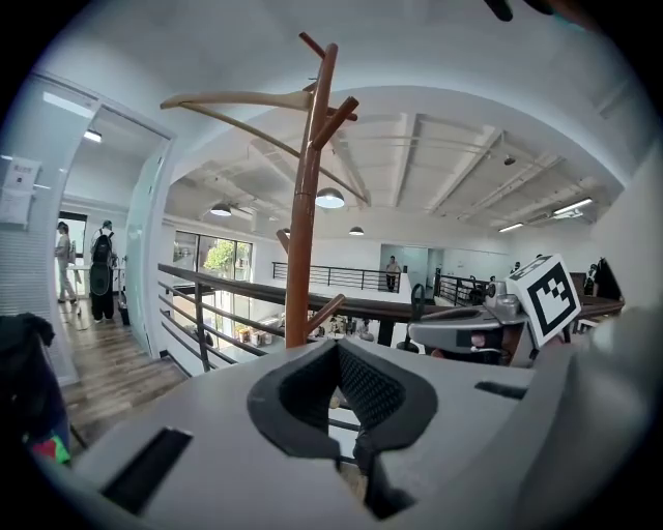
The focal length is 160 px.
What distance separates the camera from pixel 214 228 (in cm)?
409.5

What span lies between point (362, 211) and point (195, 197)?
547.5cm

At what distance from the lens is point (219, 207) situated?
3.126 metres

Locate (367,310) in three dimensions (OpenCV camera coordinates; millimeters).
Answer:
(144, 201, 639)

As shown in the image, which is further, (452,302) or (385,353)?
(452,302)

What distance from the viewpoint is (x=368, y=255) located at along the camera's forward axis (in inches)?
236.06

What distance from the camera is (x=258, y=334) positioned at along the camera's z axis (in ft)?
18.264

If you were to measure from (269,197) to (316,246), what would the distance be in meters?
2.757

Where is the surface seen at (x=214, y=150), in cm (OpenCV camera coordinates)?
(-115.6, -110.2, 111.6)

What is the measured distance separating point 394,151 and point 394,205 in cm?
248.5

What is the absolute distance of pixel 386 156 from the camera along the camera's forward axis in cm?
303.9

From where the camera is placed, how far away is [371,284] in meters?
5.964

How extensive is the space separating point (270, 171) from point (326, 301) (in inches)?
153.92

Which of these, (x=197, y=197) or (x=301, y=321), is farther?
(x=197, y=197)

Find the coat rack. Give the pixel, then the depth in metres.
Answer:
[300, 207], 0.207 metres

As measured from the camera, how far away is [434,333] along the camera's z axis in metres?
0.148

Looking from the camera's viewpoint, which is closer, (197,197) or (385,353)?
(385,353)

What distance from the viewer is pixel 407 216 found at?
5.406 m
